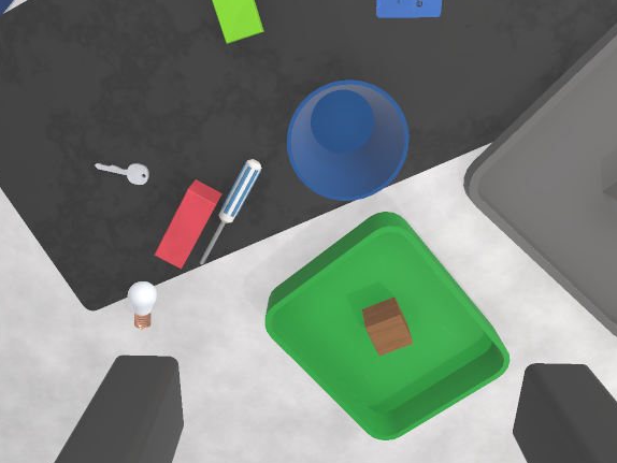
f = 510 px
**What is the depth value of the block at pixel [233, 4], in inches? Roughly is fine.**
16 in

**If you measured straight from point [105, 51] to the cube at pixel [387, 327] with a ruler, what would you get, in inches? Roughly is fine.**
14 in

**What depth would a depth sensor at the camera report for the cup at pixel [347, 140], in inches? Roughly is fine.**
18 in

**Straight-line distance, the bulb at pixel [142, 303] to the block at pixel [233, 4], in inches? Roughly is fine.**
11 in

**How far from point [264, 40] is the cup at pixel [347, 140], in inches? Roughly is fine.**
4 in

